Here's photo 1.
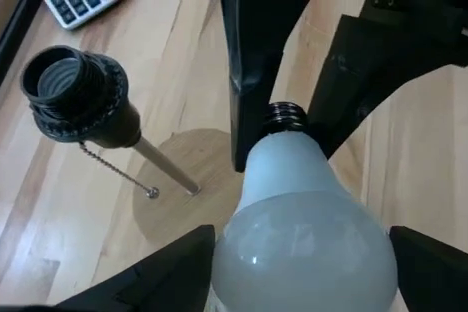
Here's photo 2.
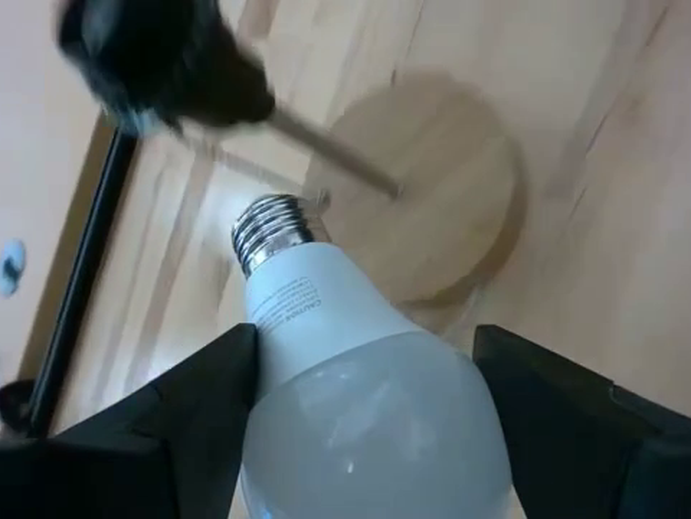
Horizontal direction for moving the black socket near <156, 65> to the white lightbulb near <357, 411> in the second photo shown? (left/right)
Right
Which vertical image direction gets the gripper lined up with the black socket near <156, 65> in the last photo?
Up
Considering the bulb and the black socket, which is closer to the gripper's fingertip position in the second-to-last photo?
The bulb
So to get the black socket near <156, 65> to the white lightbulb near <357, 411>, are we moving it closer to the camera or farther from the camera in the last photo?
Closer
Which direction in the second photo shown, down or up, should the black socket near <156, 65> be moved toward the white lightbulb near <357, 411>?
Down
